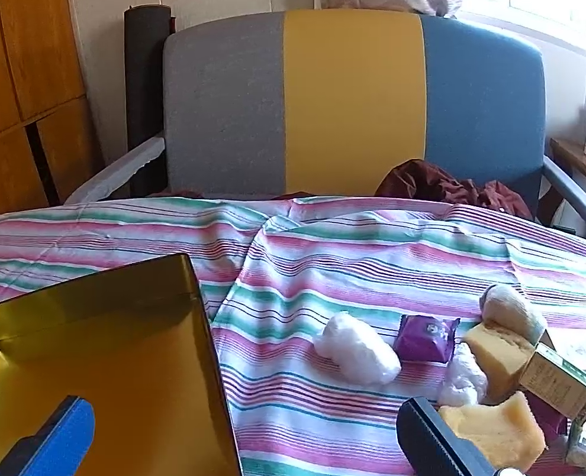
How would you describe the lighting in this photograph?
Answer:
Bright daylight
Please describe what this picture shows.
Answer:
The picture shows a gripper's two blue-and-black fingers above a surface covered with a striped cloth, with a shiny golden-brown container on the left, assorted small items on the right, and a grey, yellow and blue seat back behind.
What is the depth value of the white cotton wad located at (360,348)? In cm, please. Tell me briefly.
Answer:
Maybe 27.8 cm.
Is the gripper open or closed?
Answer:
Open
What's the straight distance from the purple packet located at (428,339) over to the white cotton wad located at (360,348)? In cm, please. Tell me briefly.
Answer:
Roughly 6.3 cm.
